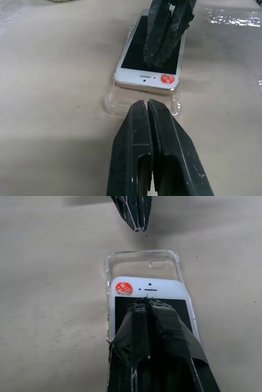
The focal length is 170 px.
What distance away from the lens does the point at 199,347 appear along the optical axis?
61 mm

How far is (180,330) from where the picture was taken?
64mm

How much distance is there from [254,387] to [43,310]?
142mm

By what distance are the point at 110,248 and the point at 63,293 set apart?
5.1 centimetres

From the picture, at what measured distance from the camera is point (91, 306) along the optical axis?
0.113 meters

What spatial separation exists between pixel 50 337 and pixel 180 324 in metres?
0.080

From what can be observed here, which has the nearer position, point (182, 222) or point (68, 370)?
point (68, 370)

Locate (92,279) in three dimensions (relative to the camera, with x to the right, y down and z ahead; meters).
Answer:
(-0.028, -0.010, 0.121)

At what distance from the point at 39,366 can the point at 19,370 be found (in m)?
0.010

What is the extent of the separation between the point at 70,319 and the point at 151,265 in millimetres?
73

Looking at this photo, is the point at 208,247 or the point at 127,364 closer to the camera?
the point at 127,364

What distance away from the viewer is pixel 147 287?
4.80 inches

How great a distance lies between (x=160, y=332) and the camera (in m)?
0.063

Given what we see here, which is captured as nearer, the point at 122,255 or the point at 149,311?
the point at 149,311

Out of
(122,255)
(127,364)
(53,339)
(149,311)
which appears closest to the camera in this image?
(127,364)

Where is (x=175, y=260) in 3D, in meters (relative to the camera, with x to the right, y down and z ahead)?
(0.037, -0.028, 0.137)

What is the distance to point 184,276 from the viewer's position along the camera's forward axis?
0.432 feet

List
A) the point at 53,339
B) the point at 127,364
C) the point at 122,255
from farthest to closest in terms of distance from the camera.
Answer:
the point at 122,255
the point at 53,339
the point at 127,364

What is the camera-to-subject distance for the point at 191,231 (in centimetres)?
15.0

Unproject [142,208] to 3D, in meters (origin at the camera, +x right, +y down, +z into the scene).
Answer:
(0.007, -0.056, 0.108)

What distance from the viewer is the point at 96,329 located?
0.108m

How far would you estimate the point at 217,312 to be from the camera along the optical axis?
4.72 inches
